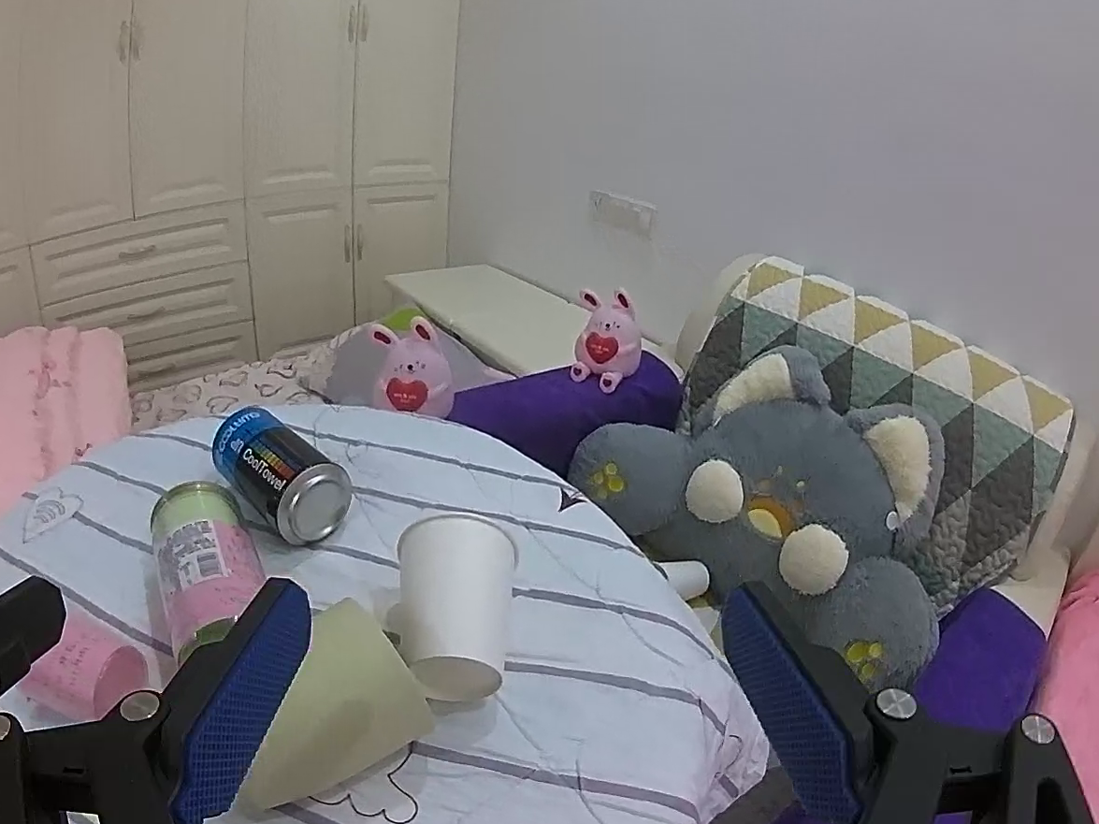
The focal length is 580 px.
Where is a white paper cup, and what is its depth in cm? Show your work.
Pixel: (457, 562)
Edges: (399, 602), (508, 613)
Apparent span = sqrt((508 - 399)^2 + (613 - 602)^2) = 110 px
Real span: about 5.7 cm
Distance from the camera = focal length * real span / apparent span = 580 * 5.7 / 110 = 30.1 cm
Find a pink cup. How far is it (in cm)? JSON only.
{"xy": [93, 668], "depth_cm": 21.5}
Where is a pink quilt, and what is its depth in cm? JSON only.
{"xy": [42, 394], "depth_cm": 90.5}
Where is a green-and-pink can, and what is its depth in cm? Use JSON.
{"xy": [213, 575], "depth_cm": 26.8}
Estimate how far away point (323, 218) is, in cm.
187.2
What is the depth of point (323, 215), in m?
1.869
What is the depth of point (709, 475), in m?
0.788
